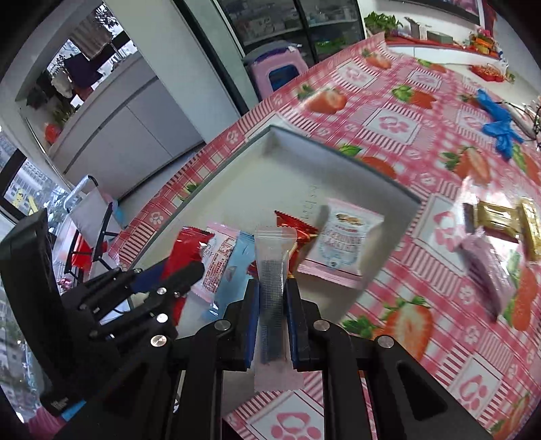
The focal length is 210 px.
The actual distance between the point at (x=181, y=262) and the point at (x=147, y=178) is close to 1526 millimetres.
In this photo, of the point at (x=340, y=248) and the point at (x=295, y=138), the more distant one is the point at (x=295, y=138).
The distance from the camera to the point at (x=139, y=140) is 1068 millimetres.
